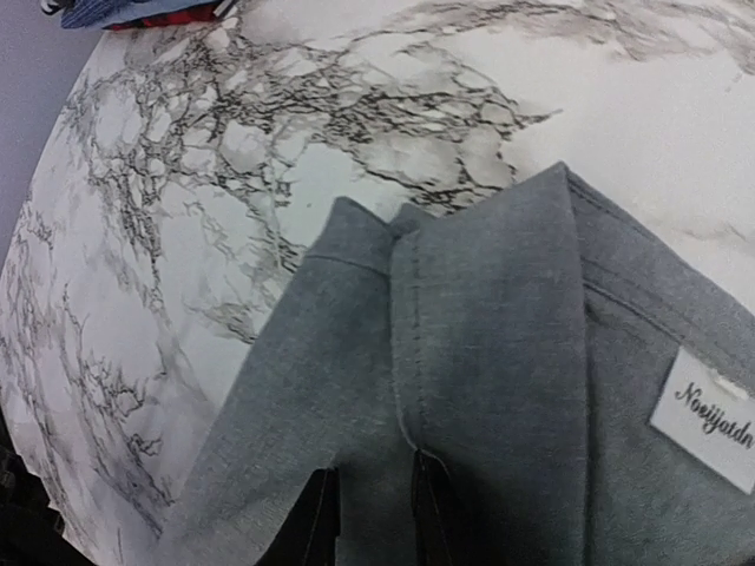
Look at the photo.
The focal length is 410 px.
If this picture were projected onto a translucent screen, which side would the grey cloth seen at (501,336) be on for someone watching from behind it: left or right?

left

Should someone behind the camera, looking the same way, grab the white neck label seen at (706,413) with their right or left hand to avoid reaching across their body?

right

